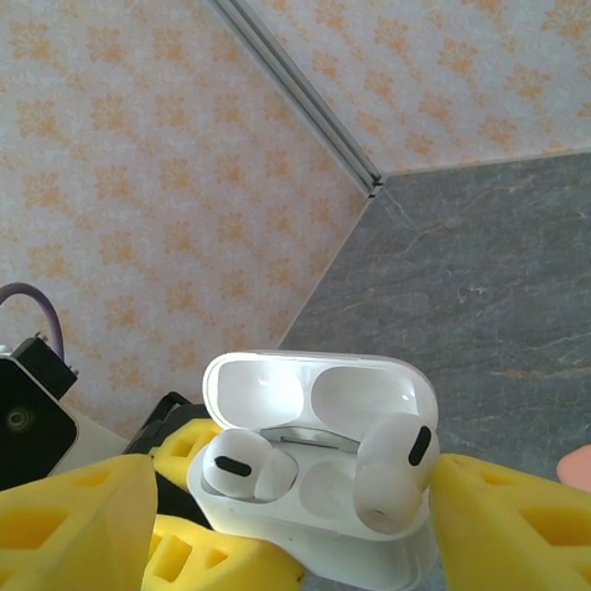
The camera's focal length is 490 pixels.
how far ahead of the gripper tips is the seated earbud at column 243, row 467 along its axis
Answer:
14 mm.
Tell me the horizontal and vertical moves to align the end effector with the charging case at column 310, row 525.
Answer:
Right: 4 mm, down: 20 mm.
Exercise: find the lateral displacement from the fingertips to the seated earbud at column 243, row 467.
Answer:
Left: 11 mm.
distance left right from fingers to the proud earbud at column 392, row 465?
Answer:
Right: 20 mm.
